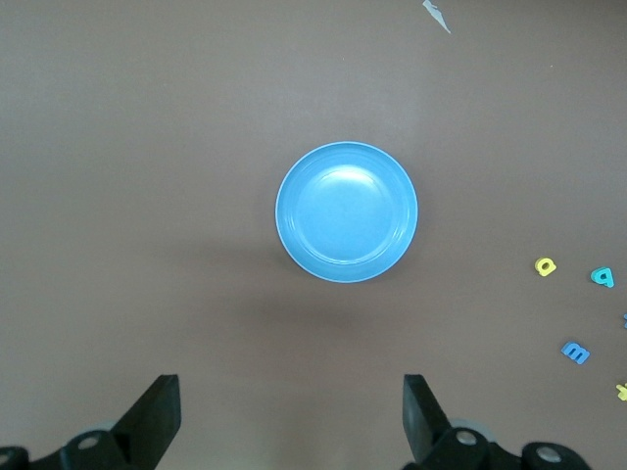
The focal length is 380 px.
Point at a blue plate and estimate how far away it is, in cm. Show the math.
Position in the image: (345, 211)
Edge pixels: (274, 212), (417, 212)
Apparent size = 417 − 274 = 143 px
Actual size ≈ 19.8 cm
Distance = focal length × actual size / apparent size = 380 × 19.8 / 143 = 52.6 cm
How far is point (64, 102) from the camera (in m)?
0.52
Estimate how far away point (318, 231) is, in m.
0.55
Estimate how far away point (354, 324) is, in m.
0.58
